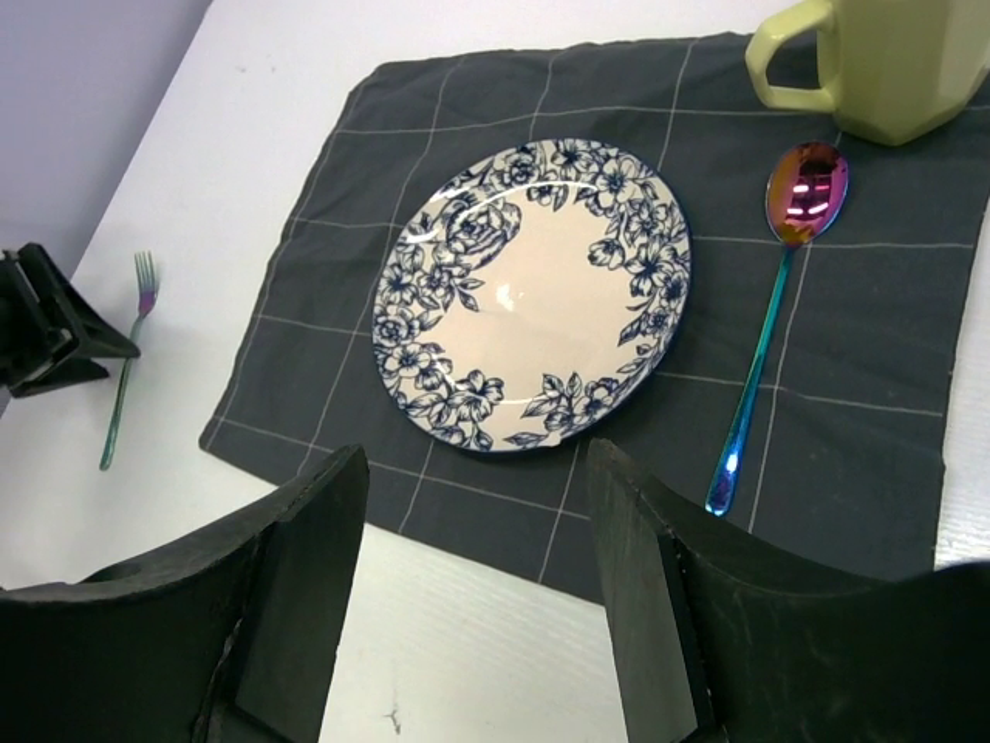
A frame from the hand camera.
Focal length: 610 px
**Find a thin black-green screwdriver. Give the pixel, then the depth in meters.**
I can't see the thin black-green screwdriver here.

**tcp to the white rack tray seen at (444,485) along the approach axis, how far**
This photo doesn't show any white rack tray.

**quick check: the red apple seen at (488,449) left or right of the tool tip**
I don't see any red apple in this image.

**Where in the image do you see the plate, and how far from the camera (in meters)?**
(534,294), 0.390 m

